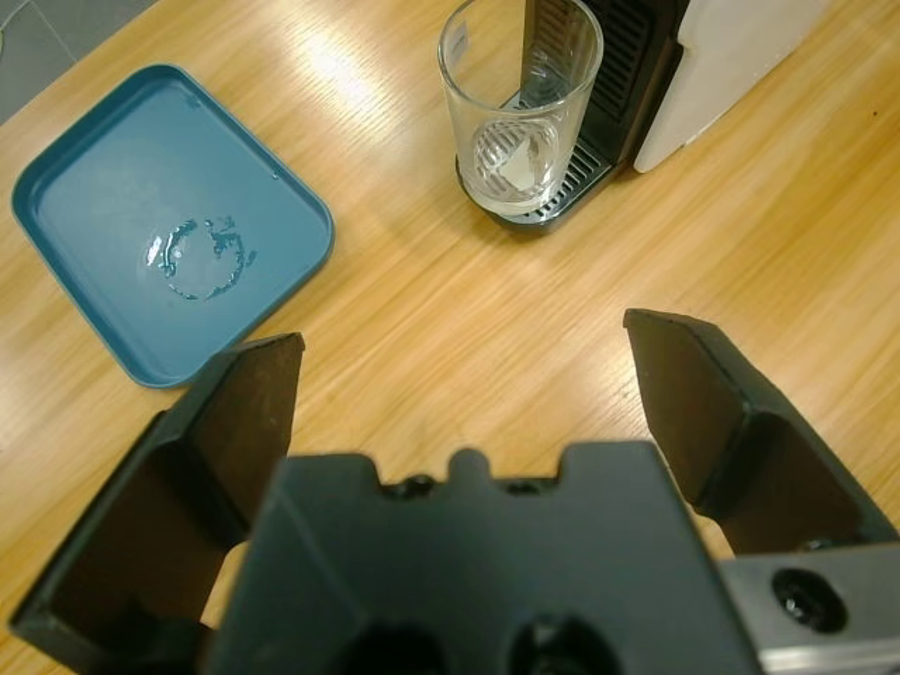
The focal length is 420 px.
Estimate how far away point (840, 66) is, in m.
0.291
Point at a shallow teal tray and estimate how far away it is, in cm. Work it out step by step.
Location: (85, 183)
Edges: (76, 302), (260, 143)
Span in the image = √((260 - 76)² + (302 - 143)²) = 243 px
True span ≈ 17.1 cm
Distance from the camera = focal length × true span / span in the image = 420 × 17.1 / 243 = 29.6 cm
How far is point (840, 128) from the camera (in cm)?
28.0
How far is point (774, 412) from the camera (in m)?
0.070
